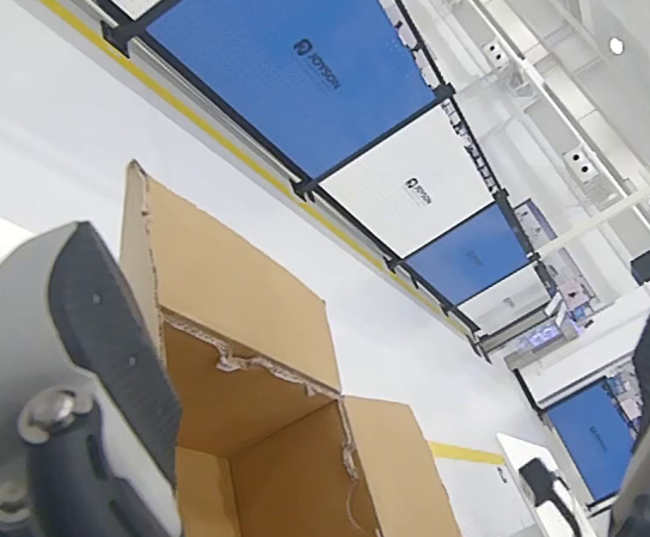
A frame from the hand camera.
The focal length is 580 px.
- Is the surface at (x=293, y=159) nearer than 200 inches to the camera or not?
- Yes
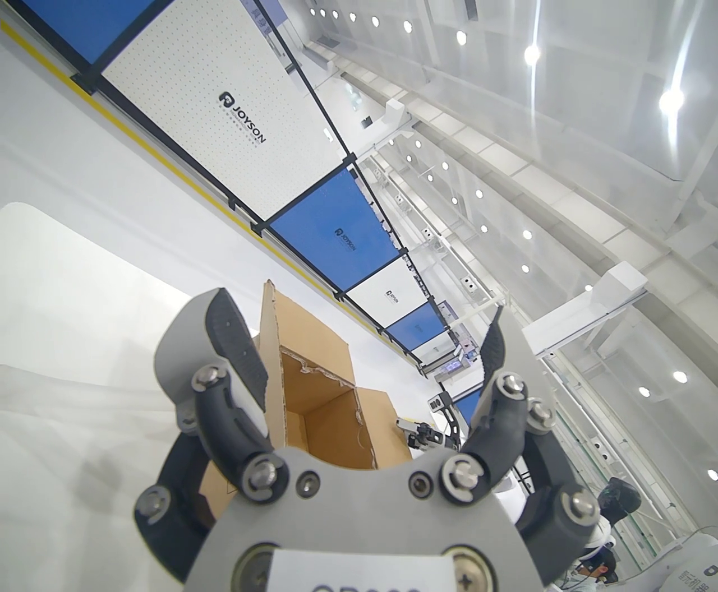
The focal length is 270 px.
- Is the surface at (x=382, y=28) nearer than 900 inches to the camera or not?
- Yes
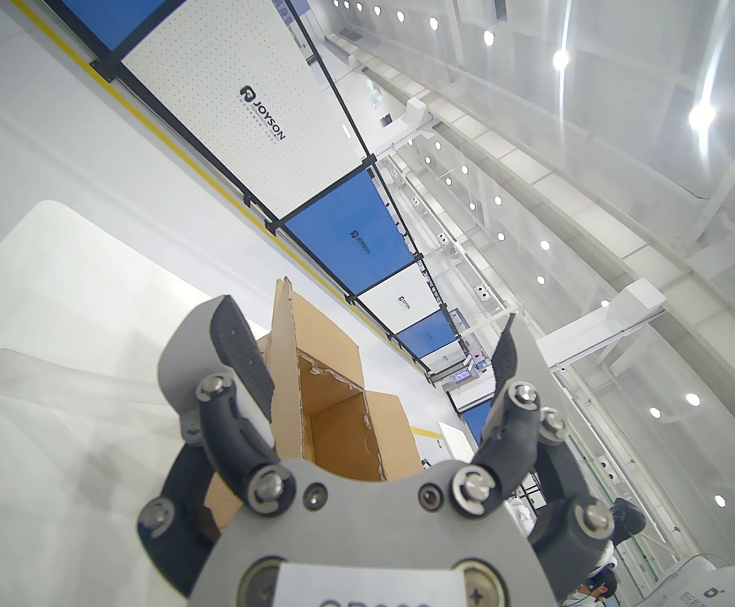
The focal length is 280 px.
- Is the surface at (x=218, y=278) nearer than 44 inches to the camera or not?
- No
